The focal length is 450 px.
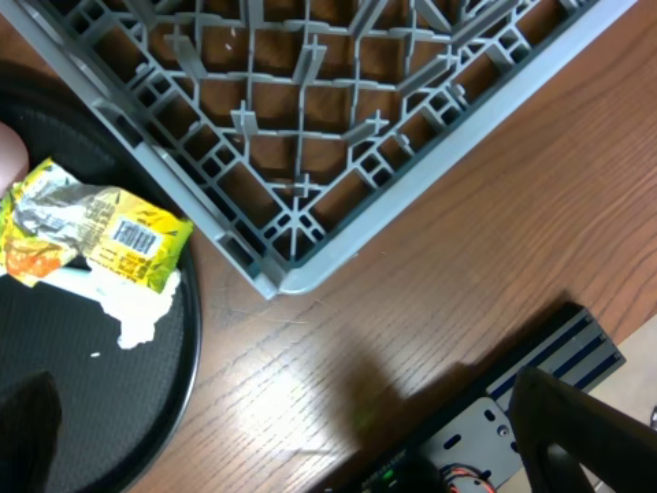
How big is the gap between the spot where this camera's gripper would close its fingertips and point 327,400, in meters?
0.285

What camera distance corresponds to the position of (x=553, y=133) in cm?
36.3

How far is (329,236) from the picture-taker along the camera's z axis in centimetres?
32.5

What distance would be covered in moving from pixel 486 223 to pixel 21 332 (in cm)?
37.2

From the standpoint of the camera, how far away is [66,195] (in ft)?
0.950

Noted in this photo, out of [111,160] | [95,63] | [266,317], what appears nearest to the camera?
[95,63]

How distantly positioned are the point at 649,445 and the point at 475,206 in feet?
1.007

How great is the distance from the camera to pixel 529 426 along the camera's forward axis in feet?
0.301

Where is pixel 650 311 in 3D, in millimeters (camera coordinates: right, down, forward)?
(265, 54, 393)

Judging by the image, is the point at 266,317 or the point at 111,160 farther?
the point at 266,317

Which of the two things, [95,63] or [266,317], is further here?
[266,317]

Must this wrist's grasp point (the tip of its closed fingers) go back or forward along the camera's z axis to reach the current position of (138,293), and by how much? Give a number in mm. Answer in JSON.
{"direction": "forward", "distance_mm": 204}

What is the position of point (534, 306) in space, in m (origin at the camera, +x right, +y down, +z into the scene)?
(0.166, 0.048, 0.378)

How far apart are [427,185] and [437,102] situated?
65 millimetres

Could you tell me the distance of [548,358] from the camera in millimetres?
364

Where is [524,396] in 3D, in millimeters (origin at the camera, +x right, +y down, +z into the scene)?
(39, 30, 93)

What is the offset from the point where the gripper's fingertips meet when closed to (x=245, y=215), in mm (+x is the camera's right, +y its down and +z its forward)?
(-52, -57, 232)

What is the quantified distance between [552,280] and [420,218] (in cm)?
12.1

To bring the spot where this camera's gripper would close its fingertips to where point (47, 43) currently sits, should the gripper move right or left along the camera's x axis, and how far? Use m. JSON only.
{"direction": "left", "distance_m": 0.135}

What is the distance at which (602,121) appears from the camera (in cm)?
36.7

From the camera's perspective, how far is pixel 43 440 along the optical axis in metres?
0.081

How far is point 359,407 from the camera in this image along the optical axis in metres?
0.368

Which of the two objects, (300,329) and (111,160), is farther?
(300,329)

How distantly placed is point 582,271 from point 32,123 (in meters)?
0.442

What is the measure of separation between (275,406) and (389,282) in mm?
136

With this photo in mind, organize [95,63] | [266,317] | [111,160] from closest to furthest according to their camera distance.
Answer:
1. [95,63]
2. [111,160]
3. [266,317]

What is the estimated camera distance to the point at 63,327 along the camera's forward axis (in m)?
0.322
